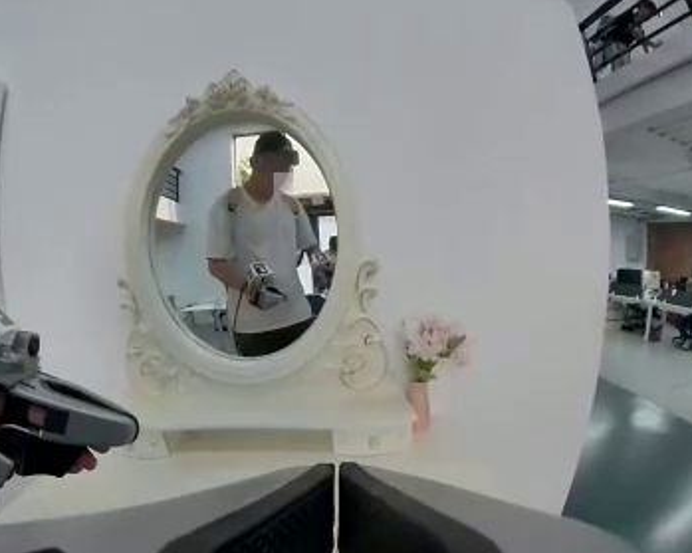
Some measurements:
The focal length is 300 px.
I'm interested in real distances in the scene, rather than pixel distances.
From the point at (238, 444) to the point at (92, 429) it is 0.488 m.
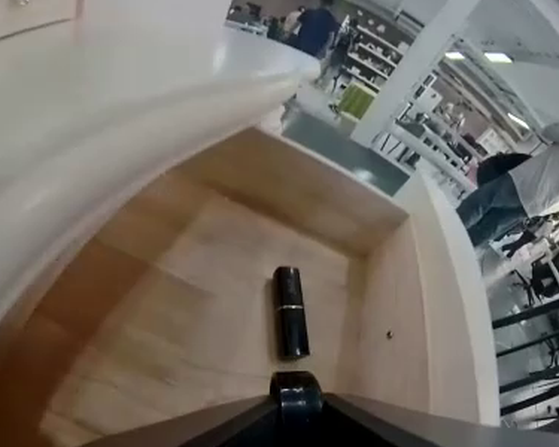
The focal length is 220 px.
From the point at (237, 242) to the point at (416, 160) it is 3.489 m.
